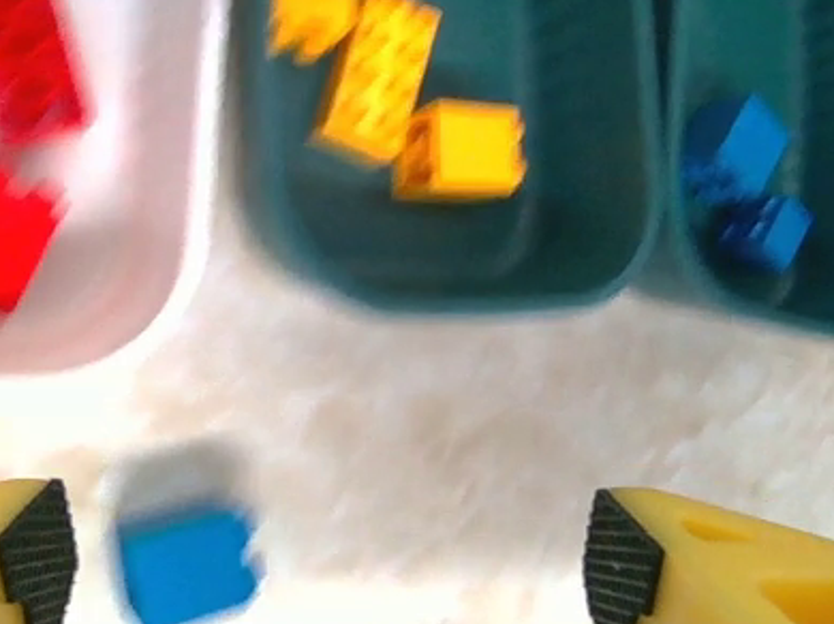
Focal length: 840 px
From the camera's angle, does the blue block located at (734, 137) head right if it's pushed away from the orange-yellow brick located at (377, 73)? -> yes
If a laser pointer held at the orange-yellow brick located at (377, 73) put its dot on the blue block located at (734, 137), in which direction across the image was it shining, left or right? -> right
